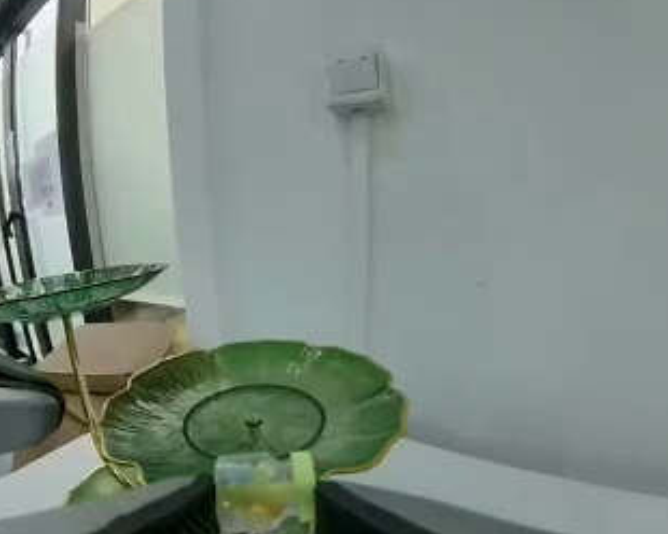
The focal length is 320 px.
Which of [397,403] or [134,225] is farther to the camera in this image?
[134,225]

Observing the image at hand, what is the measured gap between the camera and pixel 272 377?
0.266 m

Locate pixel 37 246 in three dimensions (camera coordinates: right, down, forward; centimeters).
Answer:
(-164.5, -18.3, 138.2)

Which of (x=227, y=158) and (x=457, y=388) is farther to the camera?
(x=227, y=158)

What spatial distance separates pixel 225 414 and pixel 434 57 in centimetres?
51.2

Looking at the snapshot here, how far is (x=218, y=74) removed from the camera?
0.537m

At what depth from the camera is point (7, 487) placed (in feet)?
0.719

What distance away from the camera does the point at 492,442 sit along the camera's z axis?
0.470m

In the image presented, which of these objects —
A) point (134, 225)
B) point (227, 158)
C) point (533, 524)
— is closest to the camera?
point (533, 524)

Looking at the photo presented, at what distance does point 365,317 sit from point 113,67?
1366mm

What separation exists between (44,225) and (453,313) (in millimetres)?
1911

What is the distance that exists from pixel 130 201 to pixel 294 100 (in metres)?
0.907

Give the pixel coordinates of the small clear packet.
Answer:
(263, 496)

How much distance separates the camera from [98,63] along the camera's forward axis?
1.063m

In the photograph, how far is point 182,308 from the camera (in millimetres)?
1031

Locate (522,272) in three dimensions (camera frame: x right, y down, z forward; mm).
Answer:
(259, 2, 438)

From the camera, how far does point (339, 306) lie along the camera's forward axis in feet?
1.757

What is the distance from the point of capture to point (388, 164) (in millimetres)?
482
